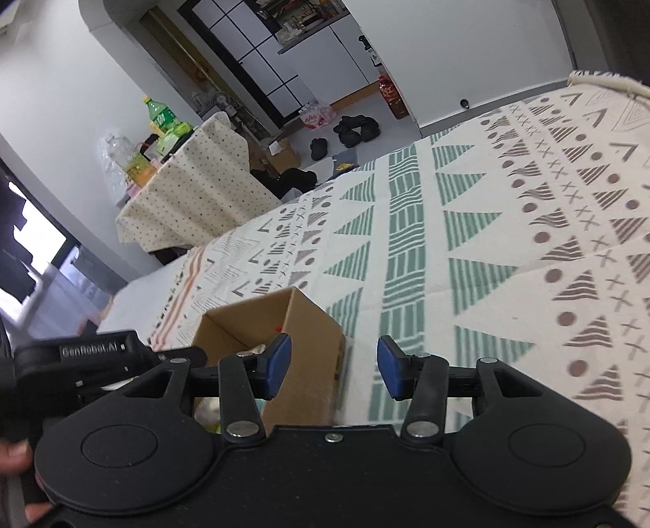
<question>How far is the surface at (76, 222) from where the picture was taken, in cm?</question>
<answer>approximately 133.8 centimetres</answer>
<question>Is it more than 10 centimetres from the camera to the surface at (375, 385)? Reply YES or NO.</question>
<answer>YES</answer>
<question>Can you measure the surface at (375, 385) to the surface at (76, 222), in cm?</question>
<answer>approximately 187.1 centimetres</answer>
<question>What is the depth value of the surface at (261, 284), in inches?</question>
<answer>approximately 21.1 inches</answer>
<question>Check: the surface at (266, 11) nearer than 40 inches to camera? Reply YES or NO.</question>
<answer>NO</answer>
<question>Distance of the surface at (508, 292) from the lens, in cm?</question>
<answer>approximately 24.7 centimetres</answer>
